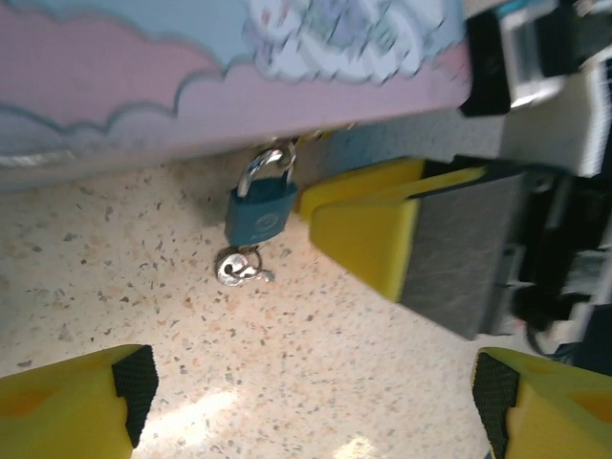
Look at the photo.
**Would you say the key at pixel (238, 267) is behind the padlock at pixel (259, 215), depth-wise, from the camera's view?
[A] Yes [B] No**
A

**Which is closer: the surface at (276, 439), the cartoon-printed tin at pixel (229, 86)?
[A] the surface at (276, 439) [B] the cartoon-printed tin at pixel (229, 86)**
B

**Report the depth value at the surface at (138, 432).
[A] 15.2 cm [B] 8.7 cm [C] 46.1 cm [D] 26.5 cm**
B

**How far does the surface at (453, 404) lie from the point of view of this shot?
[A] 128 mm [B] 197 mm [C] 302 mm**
C

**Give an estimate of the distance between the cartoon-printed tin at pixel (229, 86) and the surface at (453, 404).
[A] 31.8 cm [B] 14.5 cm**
A

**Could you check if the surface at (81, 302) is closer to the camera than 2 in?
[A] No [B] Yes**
A

